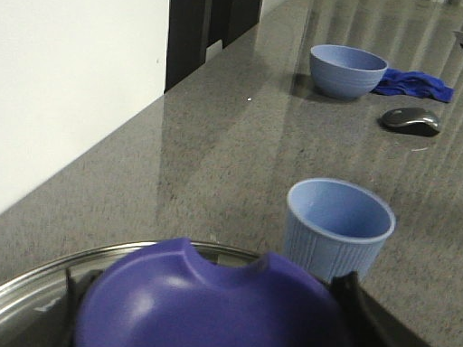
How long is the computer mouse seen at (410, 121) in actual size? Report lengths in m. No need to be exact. Around 0.09 m, longest side.
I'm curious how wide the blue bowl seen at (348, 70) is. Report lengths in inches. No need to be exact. About 5 in across.
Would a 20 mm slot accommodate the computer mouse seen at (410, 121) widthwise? Nope.
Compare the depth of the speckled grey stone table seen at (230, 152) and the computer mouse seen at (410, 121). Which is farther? That's the computer mouse.
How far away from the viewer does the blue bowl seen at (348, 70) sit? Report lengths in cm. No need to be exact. Looks like 78 cm.
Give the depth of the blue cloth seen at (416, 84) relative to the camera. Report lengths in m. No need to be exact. Looks like 0.91 m.
